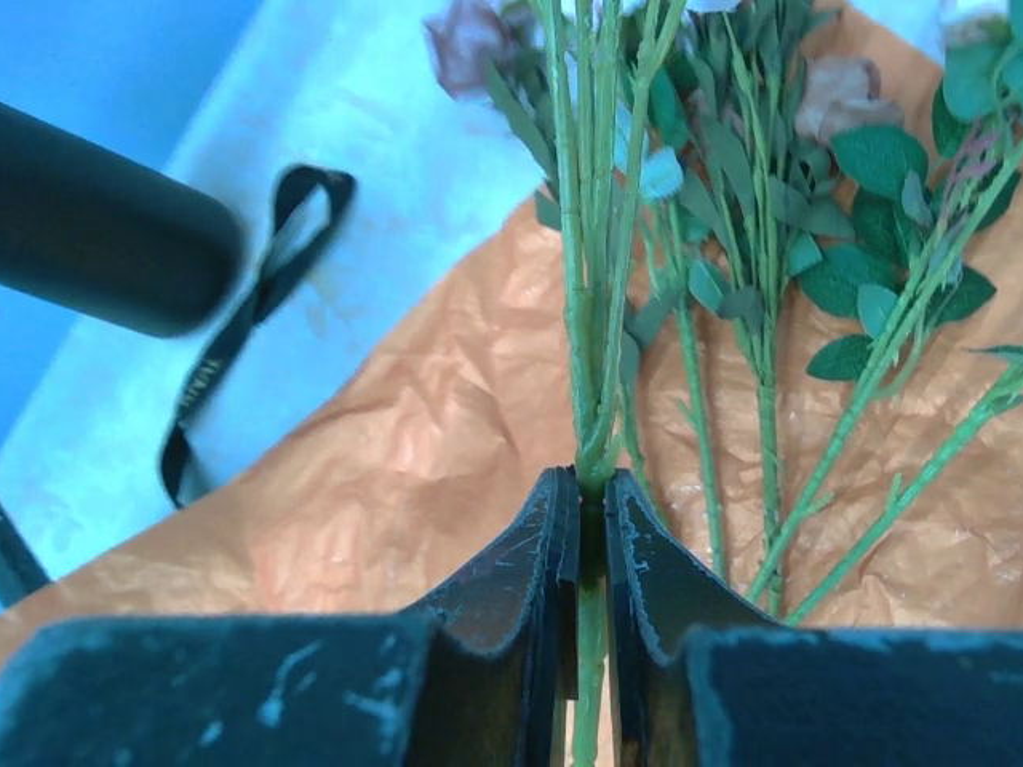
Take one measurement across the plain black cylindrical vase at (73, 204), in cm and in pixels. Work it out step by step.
Actual size: about 8.9 cm
Endpoints: (35, 296), (98, 145)
Size in the image = sqrt((98 - 35)^2 + (296 - 145)^2) = 164 px
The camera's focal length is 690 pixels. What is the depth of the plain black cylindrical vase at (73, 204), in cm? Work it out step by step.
Depth = focal length * actual size / size in the image = 690 * 8.9 / 164 = 37.4 cm
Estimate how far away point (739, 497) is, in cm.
28.7
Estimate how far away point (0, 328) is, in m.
0.501
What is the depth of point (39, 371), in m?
0.514
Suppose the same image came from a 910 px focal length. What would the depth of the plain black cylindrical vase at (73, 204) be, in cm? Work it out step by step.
Depth = focal length * actual size / size in the image = 910 * 8.9 / 164 = 49.4 cm
